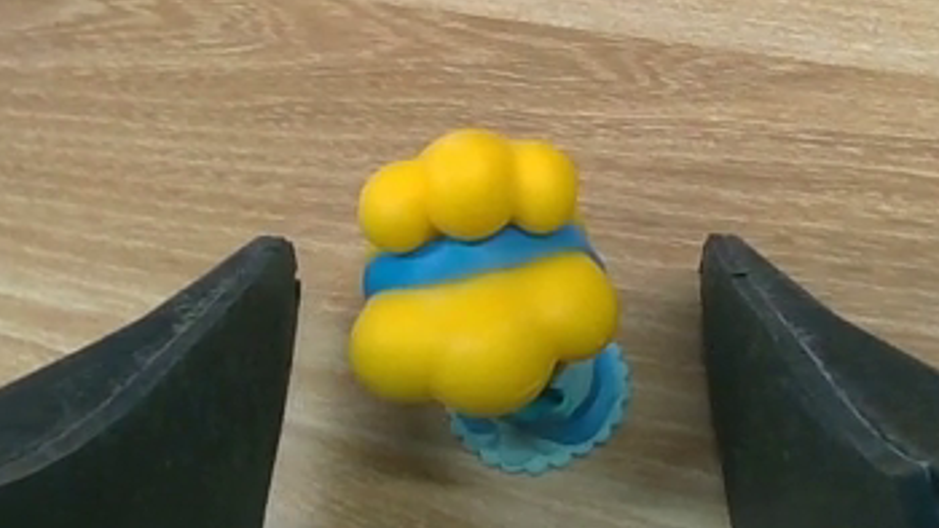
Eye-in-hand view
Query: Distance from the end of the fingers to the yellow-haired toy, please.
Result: Roughly 4.2 cm.
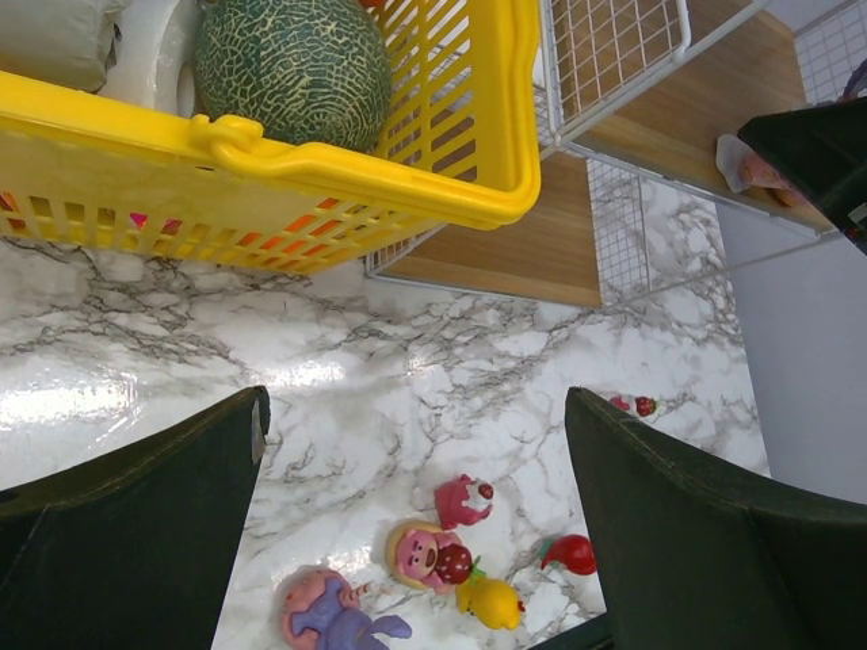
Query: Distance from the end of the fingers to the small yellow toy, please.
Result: Roughly 35.3 cm.
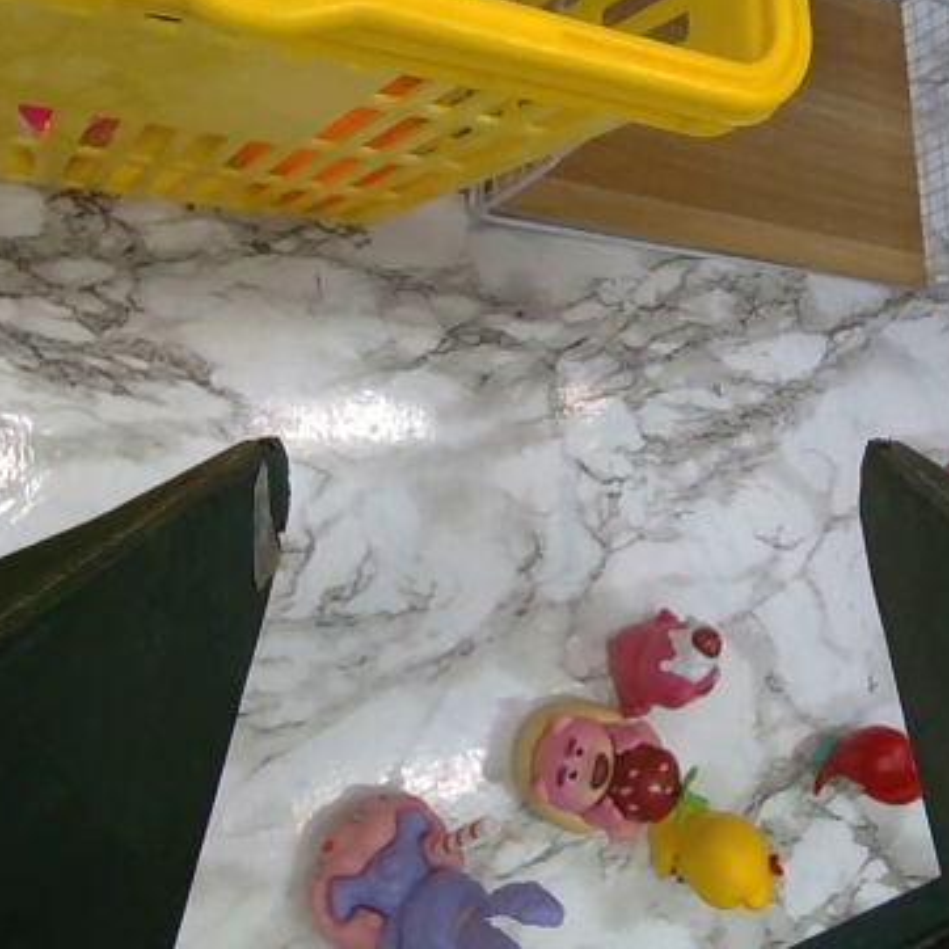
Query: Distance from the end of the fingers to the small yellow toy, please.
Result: Roughly 35.4 cm.
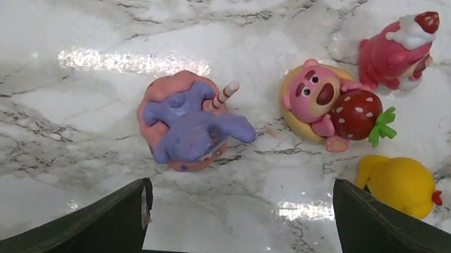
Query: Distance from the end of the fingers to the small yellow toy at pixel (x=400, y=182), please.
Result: Roughly 11.1 cm.
